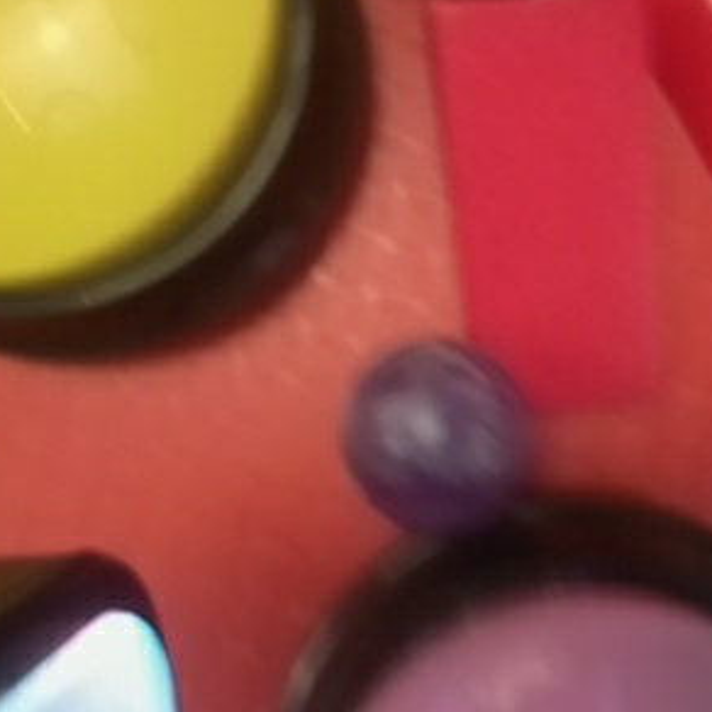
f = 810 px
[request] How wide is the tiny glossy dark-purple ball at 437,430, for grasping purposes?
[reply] 1 inch
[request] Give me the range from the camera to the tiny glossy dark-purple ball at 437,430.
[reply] 4 inches
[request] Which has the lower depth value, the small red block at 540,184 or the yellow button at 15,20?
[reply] the yellow button
